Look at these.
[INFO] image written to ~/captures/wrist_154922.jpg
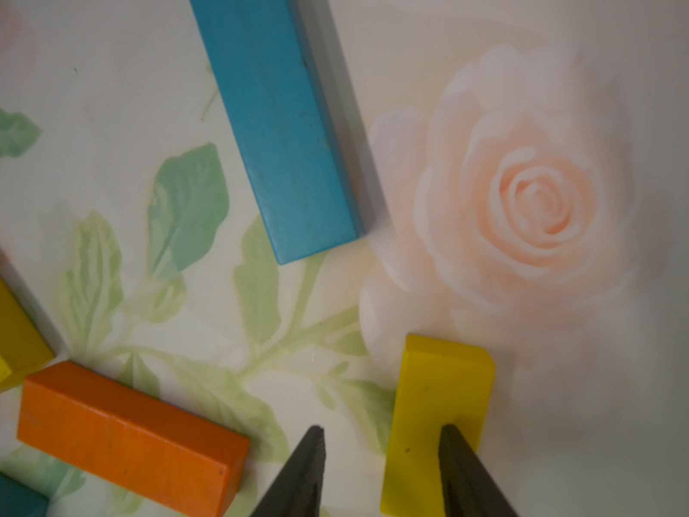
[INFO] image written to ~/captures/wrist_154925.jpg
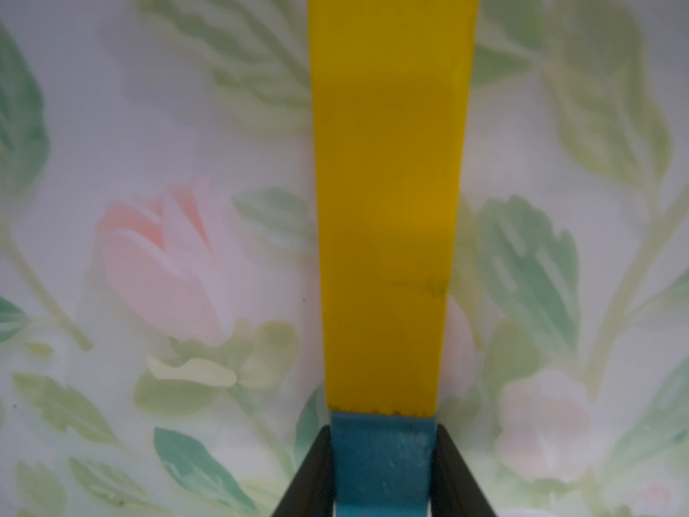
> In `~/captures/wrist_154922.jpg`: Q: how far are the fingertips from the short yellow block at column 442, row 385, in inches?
0.9 in
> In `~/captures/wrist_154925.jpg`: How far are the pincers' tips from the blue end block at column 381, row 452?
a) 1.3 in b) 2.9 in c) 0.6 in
c
